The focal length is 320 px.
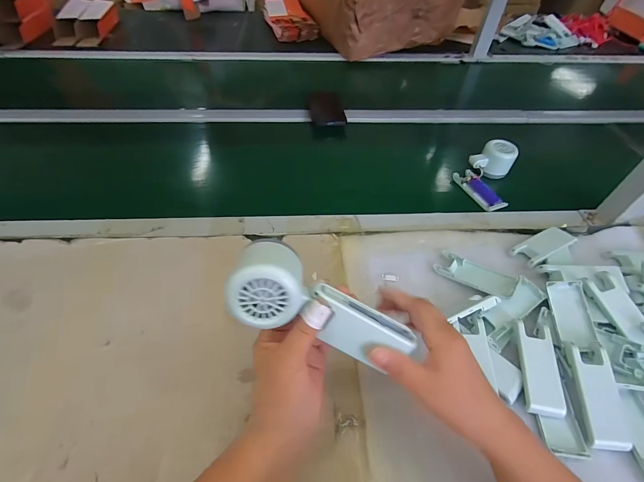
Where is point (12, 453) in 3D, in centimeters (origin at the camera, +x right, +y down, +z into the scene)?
(-30.1, 20.7, 30.7)

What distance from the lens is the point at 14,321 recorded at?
39.6 centimetres

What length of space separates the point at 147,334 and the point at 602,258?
653 mm

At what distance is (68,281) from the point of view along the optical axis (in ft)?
1.425

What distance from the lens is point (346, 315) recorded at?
259 millimetres

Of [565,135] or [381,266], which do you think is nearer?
[381,266]

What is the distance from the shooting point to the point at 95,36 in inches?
37.76

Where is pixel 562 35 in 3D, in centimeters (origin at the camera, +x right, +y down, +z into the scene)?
(81.7, -69.8, 106.9)

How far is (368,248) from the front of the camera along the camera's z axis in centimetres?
47.5

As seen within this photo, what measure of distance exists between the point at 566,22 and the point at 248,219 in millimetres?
1379

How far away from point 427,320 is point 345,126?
552mm

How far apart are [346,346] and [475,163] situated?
1.599 ft

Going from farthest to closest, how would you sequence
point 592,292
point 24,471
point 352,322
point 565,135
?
point 565,135, point 592,292, point 24,471, point 352,322

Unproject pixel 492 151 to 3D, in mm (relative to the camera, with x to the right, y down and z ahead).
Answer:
(313, -165, 578)

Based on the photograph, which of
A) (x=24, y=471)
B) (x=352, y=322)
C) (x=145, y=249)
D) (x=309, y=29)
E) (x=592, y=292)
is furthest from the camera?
(x=309, y=29)

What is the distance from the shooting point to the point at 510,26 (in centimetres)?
111.3

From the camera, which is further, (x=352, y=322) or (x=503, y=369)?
(x=503, y=369)

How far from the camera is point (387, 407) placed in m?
0.348

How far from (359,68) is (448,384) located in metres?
0.948

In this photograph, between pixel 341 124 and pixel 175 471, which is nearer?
pixel 175 471

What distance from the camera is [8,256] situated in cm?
45.1

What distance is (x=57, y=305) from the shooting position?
0.412 m

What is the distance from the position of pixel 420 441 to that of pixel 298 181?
1.643 feet
